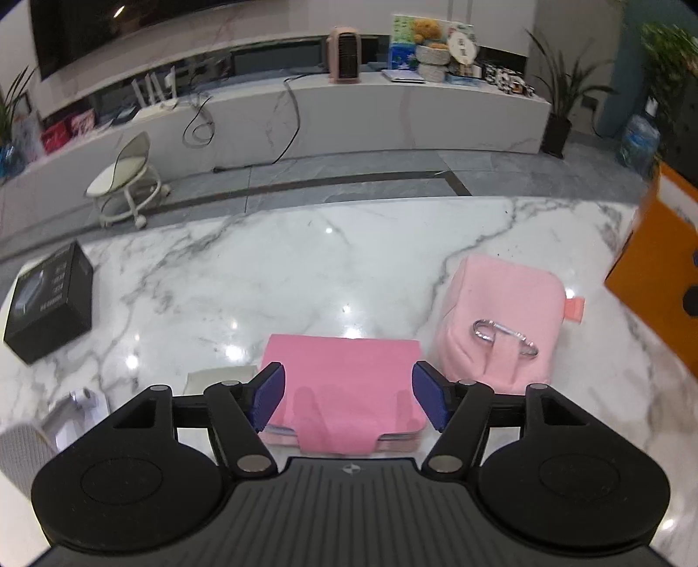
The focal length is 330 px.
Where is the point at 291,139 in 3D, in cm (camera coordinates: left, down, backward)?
(23.7, -60.9, -117.6)

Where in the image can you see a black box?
(50, 301)

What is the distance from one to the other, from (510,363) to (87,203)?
1.692 m

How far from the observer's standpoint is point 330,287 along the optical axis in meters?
0.272

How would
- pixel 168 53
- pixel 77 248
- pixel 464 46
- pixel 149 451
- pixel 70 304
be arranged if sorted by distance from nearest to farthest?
pixel 149 451 < pixel 70 304 < pixel 77 248 < pixel 168 53 < pixel 464 46

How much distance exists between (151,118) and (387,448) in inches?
52.85

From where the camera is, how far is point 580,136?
1.594 m

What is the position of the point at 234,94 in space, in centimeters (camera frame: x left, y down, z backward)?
(44.9, -76.8, -103.0)

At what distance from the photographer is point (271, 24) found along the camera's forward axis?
976 mm

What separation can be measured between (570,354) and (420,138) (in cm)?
126.8

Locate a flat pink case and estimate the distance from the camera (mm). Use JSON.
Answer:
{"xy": [345, 375], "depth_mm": 196}

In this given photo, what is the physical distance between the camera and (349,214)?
13.24 inches

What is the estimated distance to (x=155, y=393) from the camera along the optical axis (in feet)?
0.274

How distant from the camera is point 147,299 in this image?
264 millimetres

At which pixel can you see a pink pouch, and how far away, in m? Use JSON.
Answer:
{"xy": [502, 314], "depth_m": 0.197}

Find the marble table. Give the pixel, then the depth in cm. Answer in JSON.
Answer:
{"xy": [306, 271], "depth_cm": 28.4}

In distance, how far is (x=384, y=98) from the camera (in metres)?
1.107

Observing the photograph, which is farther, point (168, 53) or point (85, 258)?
point (168, 53)

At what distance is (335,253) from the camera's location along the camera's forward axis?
29.8cm

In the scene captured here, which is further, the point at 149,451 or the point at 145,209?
the point at 145,209

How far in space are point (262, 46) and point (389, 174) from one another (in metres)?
0.825
